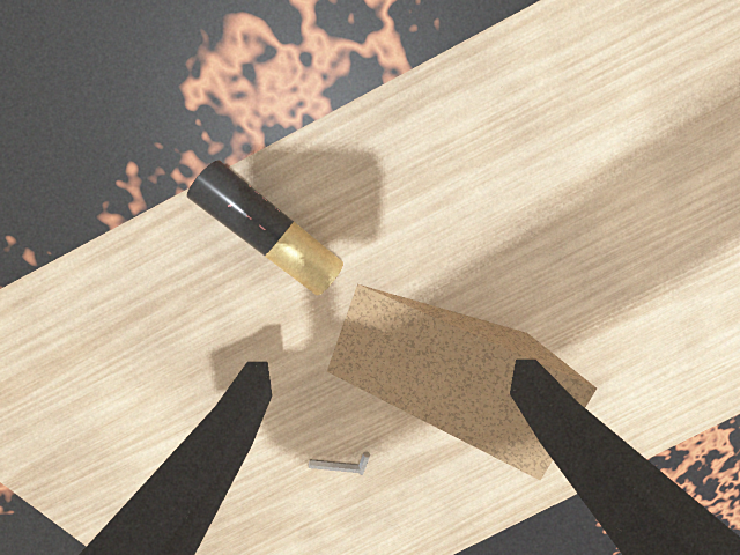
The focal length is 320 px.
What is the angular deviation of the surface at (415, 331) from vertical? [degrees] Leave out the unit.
64
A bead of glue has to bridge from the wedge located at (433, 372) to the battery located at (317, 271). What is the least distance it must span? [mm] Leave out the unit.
16
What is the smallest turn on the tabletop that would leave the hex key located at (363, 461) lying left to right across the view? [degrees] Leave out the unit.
16
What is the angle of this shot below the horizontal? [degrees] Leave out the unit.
70
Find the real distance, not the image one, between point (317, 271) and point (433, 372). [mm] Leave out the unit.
81
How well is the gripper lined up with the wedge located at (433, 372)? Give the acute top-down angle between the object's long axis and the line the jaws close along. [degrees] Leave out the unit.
20
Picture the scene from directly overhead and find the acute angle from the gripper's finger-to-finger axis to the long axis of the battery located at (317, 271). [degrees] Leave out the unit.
43
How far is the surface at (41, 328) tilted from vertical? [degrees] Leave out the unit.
90
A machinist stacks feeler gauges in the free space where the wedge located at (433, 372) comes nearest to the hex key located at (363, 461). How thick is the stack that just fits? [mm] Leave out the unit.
51
